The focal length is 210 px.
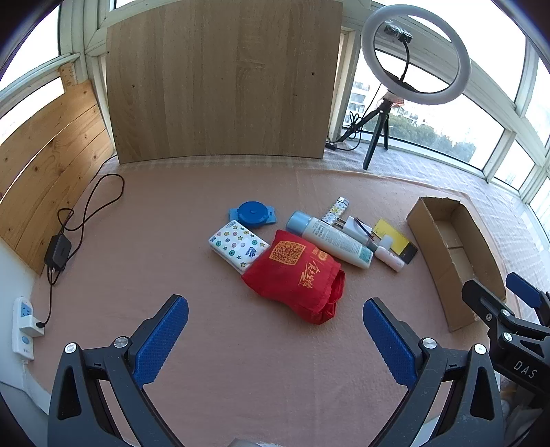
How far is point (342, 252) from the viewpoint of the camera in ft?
0.987

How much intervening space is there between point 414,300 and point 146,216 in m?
0.491

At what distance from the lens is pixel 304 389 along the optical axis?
202mm

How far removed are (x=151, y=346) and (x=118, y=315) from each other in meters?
0.252

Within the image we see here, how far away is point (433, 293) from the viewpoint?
28.5 cm

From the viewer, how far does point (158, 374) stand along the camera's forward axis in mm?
192

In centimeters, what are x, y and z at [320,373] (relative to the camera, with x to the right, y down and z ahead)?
(5.4, 17.0, 21.5)

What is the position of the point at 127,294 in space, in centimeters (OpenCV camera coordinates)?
(-22.3, 8.9, 25.1)

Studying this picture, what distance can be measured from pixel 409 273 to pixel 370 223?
11.9cm

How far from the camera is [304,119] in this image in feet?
1.382

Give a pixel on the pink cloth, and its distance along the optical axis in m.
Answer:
[241,361], 0.220 m

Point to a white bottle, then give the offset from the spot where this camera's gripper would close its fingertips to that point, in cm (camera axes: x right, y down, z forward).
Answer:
(335, 241), offset (8.8, -2.5, 17.5)

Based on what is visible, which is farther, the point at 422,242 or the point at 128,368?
the point at 422,242

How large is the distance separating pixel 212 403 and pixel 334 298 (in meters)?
0.202

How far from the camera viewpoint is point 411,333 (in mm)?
71

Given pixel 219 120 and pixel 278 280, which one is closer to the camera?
pixel 278 280

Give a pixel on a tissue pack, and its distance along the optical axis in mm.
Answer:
(237, 245), 287 mm

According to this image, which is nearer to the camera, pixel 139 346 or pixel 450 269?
pixel 139 346

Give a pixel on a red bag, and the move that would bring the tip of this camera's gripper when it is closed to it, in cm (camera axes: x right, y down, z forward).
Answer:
(296, 272), offset (2.4, 0.9, 11.6)

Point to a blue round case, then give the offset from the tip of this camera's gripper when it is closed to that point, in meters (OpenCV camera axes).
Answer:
(253, 214), offset (-0.036, -0.067, 0.205)

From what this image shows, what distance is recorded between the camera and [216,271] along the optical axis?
29.1cm

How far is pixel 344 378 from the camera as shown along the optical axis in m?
0.210
